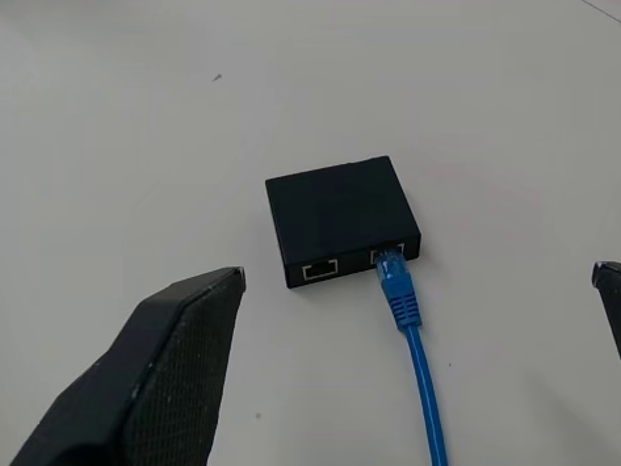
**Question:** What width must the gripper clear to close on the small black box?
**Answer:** 2.1 in

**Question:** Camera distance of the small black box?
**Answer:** 8.0 in

